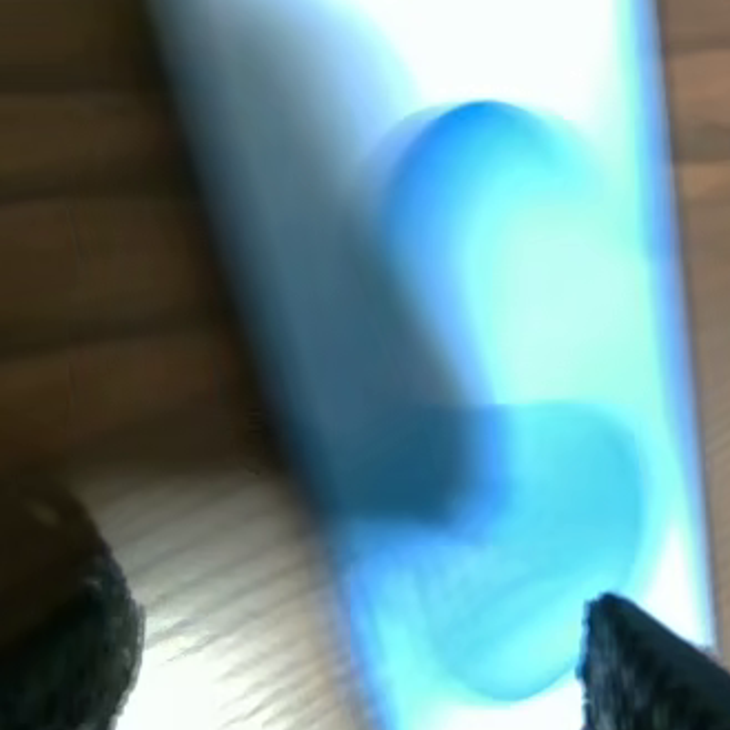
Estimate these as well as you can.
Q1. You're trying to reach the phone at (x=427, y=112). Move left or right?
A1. Right

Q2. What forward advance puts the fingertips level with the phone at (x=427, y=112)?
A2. 3.9 cm

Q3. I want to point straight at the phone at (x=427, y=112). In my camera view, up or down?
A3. Up

